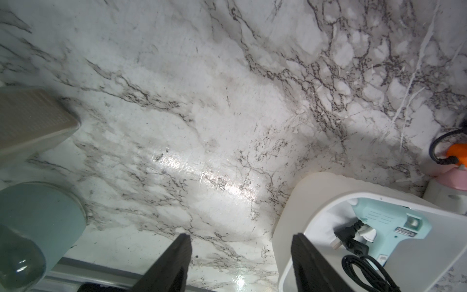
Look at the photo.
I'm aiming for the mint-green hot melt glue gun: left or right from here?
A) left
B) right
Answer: B
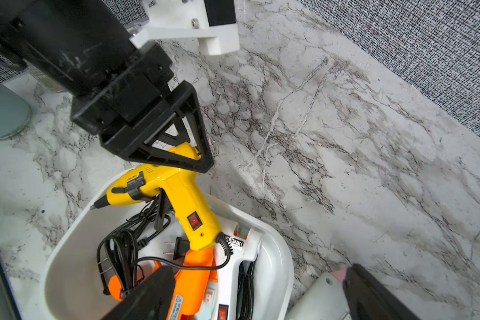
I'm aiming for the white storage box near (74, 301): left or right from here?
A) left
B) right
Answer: A
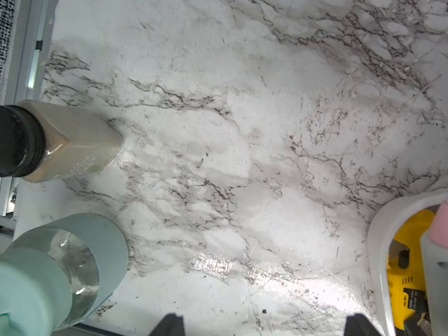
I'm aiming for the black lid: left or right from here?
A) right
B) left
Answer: B
